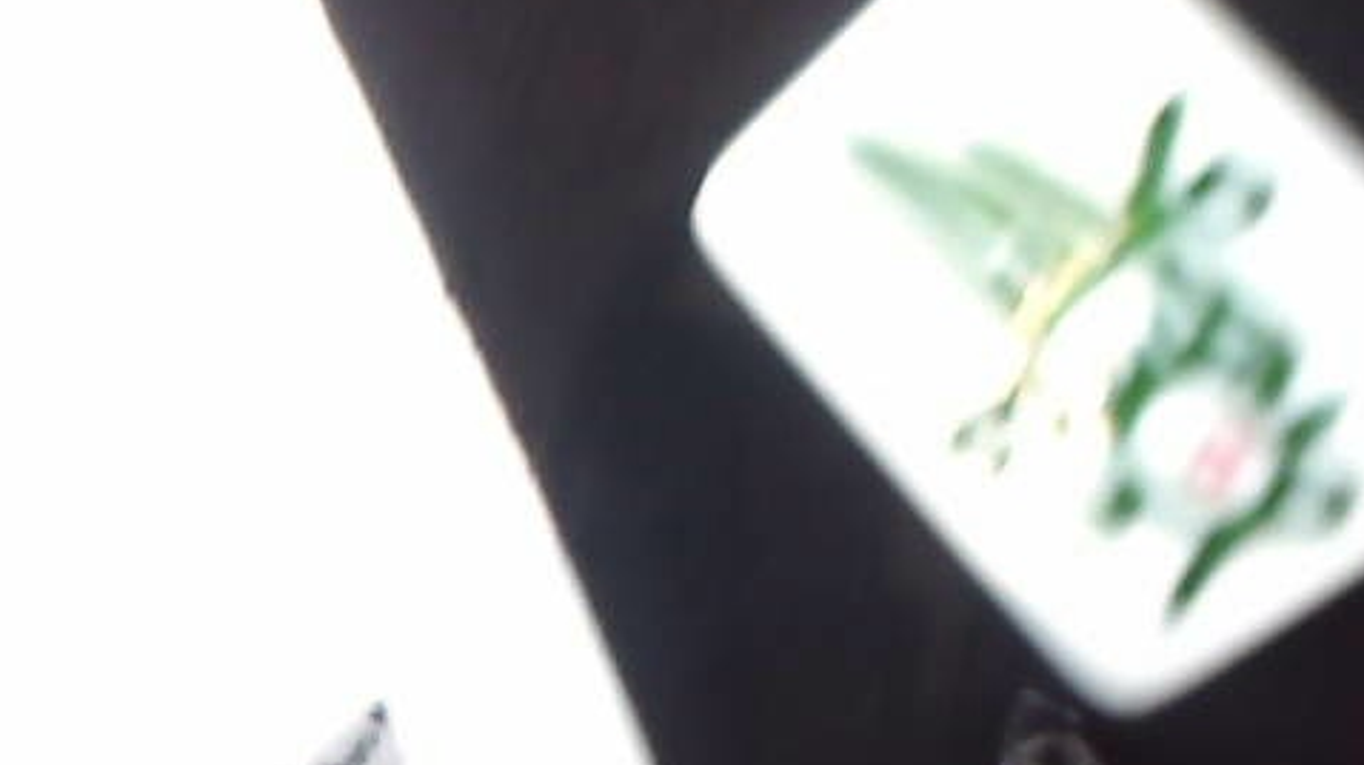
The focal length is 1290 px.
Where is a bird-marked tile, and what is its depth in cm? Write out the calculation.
Location: (1134, 284)
Edge pixels: (920, 503), (1322, 111)
Span in the image = √((1322 - 920)² + (503 - 111)²) = 561 px
True span ≈ 3.2 cm
Distance from the camera = focal length × true span / span in the image = 1290 × 3.2 / 561 = 7.4 cm
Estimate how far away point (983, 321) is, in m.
0.07
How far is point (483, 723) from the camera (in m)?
0.12
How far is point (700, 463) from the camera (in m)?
0.11
